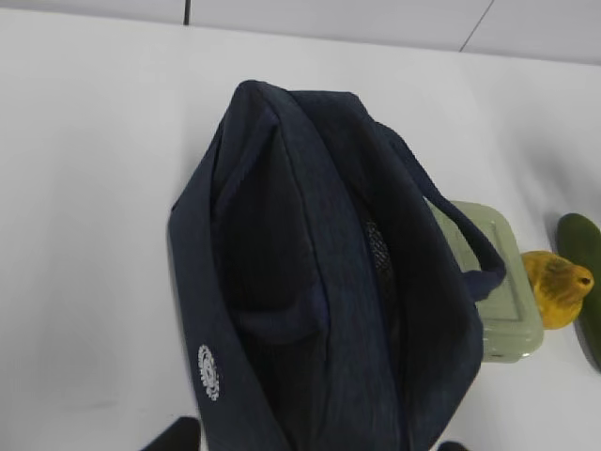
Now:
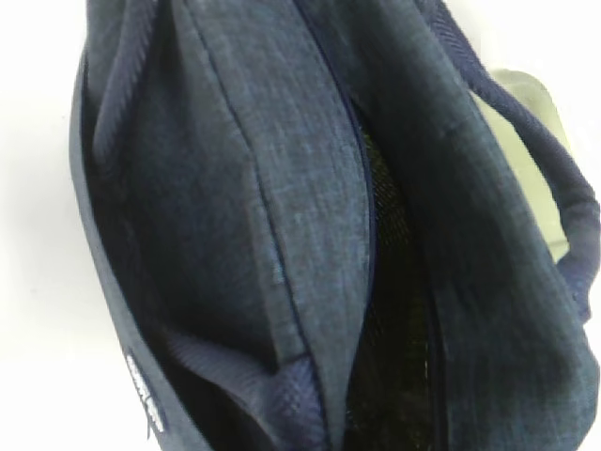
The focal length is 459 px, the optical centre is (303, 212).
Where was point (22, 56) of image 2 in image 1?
[146, 123]
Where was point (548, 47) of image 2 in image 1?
[502, 188]
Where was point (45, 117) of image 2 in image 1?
[150, 161]
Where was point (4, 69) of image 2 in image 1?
[132, 128]
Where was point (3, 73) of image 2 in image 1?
[131, 130]
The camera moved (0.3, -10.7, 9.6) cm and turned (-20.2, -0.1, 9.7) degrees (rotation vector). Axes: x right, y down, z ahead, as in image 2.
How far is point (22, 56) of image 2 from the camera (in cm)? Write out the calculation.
Match in image 1: (146, 123)
Lens distortion: small
Corrected for the turn = (146, 123) rotated by (20.2, 0.1, -9.7) degrees = (97, -31)
Parallax in y = -31 − 56 = -87 px
Pixels from centre = -31 − 212 = -243 px
Depth = (focal length × move down − pixels from centre × move ahead) ÷ parallax = (459 × (-10.7) − (-243) × 9.6) ÷ (-87) = (-4911.3 − (-2332.8)) ÷ (-87) = -2578.5 ÷ (-87) = 29.6 cm
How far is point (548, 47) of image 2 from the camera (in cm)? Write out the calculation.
Match in image 1: (502, 188)
Lens distortion: small
Corrected for the turn = (502, 188) rotated by (20.2, 0.1, -9.7) degrees = (501, -23)
Parallax in y = -23 − 47 = -70 px
Pixels from centre = -23 − 212 = -235 px
Depth = (focal length × move down − pixels from centre × move ahead) ÷ parallax = (459 × (-10.7) − (-235) × 9.6) ÷ (-70) = (-4911.3 − (-2256)) ÷ (-70) = -2655.3 ÷ (-70) = 37.9 cm
